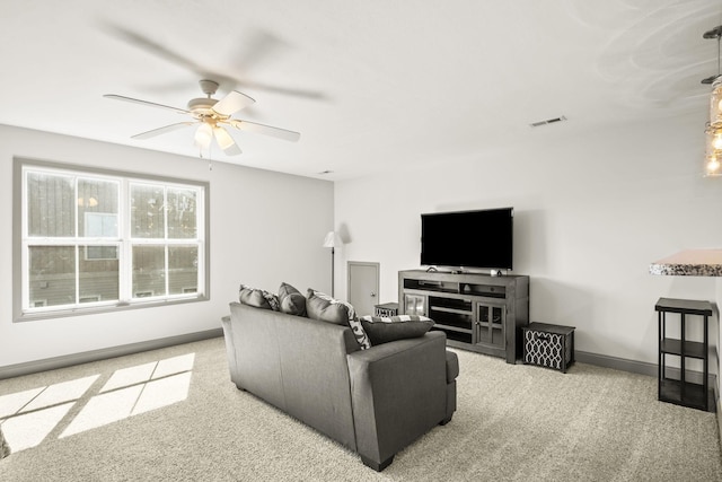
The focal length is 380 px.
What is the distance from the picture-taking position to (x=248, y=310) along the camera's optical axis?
9.91 feet

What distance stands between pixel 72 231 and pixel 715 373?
6.24m

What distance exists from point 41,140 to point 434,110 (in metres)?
3.98

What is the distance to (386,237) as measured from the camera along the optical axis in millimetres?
6047

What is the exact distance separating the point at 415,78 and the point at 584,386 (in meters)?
3.01

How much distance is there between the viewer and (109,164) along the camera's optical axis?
14.4 ft

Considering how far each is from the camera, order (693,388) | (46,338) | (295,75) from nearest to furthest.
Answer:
(295,75), (693,388), (46,338)

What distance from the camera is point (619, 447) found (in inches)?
94.2

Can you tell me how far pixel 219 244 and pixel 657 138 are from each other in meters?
5.18

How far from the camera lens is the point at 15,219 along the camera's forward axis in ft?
12.4

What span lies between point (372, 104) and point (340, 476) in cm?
267

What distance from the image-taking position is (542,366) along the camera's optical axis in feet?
12.9

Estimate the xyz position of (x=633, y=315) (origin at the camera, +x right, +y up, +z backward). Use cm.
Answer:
(269, -73, -377)

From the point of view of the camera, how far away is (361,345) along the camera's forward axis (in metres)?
2.39

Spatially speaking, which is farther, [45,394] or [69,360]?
[69,360]

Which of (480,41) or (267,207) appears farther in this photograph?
(267,207)

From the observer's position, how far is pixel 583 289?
4086mm

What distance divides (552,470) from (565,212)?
9.40ft

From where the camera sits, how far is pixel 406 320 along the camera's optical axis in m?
2.63

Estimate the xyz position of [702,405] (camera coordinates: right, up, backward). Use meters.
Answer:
(2.59, -1.25, -2.90)

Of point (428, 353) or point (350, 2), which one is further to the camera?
point (428, 353)

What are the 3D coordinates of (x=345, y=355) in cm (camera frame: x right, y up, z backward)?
(-9, -67, -226)

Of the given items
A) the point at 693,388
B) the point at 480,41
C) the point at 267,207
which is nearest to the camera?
the point at 480,41
